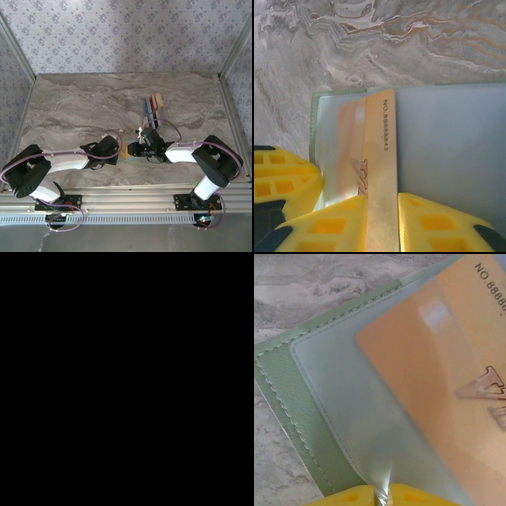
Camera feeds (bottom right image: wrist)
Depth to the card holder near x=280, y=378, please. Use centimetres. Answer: 8.9 cm.
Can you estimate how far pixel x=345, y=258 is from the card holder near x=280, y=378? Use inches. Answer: 1.9 in.
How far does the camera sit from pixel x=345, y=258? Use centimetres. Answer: 10.1 cm.
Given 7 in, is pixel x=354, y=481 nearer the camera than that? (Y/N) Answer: Y.
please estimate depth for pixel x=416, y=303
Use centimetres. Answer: 9.9 cm.
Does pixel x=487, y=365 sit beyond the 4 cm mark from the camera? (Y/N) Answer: Y.
